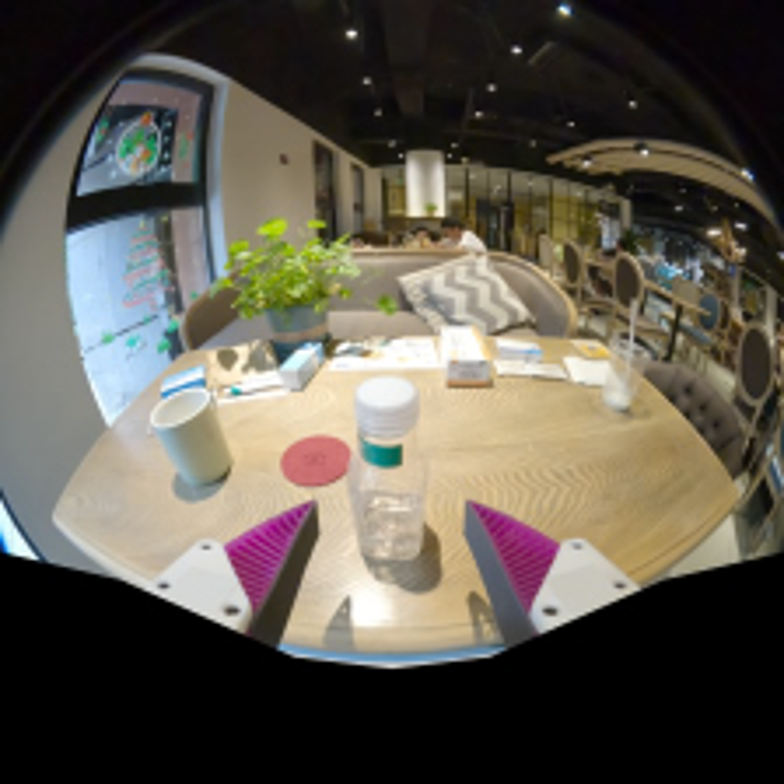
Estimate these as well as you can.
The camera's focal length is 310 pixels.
Input: Does a 0.1 m opening suffice to grasp the small container at pixel (x=386, y=474) across its width? Return a boolean.
Output: True
Input: the depth at the potted plant at pixel (x=278, y=281)? No need to be exact.
Output: 0.53 m.
Input: Please give distance of the potted plant at pixel (x=278, y=281) from the patterned cushion at pixel (x=474, y=292). No need to be exact.
Output: 0.97 m.
Input: Looking at this photo, is the small container at pixel (x=386, y=474) or the patterned cushion at pixel (x=474, y=292) farther from where the picture was taken?
Output: The patterned cushion.
